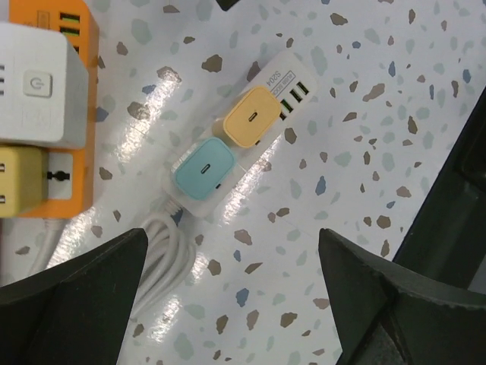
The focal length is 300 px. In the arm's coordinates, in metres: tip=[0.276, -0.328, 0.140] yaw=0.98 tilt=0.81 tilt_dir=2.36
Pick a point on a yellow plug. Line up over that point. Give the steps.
Yellow plug: pixel (254, 114)
Where the gripper would land: (212, 207)
Offset right in the image ≈ 0.024 m
Offset up in the image ≈ 0.069 m
Image right, in the arm's axes = (cos(yaw), sin(yaw)) = (cos(0.98), sin(0.98)) = (0.557, 0.830)
Image up, in the arm's axes = (-sin(yaw), cos(yaw)) = (-0.830, 0.557)
Move = offset right × image right + offset up × image up = 0.024 × (0.557, 0.830) + 0.069 × (-0.830, 0.557) = (-0.044, 0.058) m
Target = tip + move = (0.276, -0.328) + (-0.044, 0.058) = (0.232, -0.270) m
Distance to move = √((-0.044)² + 0.058²) = 0.073 m
Already lined up (within 0.02 m)? 0.073 ≥ 0.02, so no
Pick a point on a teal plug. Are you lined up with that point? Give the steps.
Teal plug: pixel (200, 175)
Where the gripper would land: (212, 207)
Offset right in the image ≈ -0.013 m
Offset up in the image ≈ 0.028 m
Image right, in the arm's axes = (cos(yaw), sin(yaw)) = (cos(0.98), sin(0.98)) = (0.557, 0.830)
Image up, in the arm's axes = (-sin(yaw), cos(yaw)) = (-0.830, 0.557)
Move = offset right × image right + offset up × image up = -0.013 × (0.557, 0.830) + 0.028 × (-0.830, 0.557) = (-0.030, 0.005) m
Target = tip + move = (0.276, -0.328) + (-0.030, 0.005) = (0.246, -0.323) m
Distance to move = √((-0.030)² + 0.005²) = 0.030 m
Lined up (within 0.02 m)? 0.030 ≥ 0.02, so no
